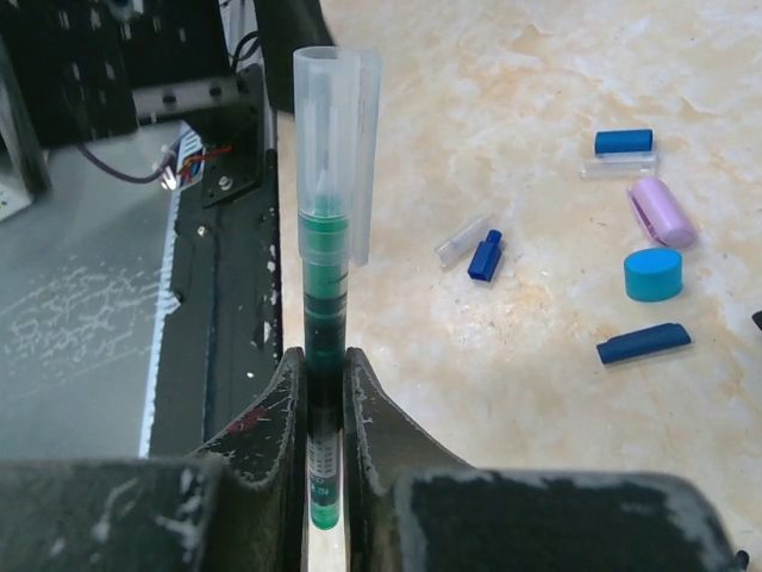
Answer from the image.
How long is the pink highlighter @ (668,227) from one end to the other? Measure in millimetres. 43 mm
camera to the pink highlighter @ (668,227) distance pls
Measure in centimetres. 27.0 cm
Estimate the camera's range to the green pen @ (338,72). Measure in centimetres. 8.5 cm
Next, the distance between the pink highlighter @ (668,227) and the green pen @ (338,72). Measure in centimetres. 25.3 cm
